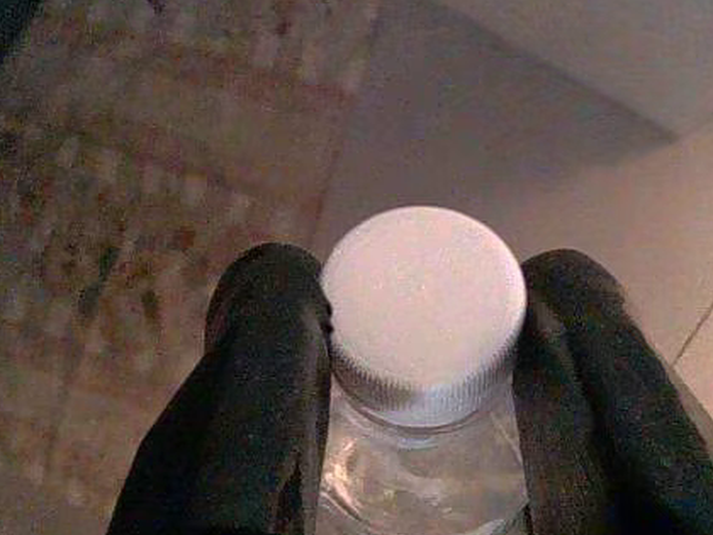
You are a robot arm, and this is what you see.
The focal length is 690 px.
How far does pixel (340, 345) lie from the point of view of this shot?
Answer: Approximately 89 millimetres.
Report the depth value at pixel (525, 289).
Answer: Approximately 91 millimetres.
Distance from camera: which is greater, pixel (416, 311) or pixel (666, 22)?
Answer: Pixel (666, 22).
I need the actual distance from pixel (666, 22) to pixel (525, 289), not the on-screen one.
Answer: Approximately 449 millimetres.
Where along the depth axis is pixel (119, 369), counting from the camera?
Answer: Approximately 723 millimetres.
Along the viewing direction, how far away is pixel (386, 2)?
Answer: Approximately 691 millimetres.
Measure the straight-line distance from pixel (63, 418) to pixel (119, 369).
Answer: Approximately 81 millimetres.
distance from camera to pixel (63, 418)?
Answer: Approximately 733 millimetres.
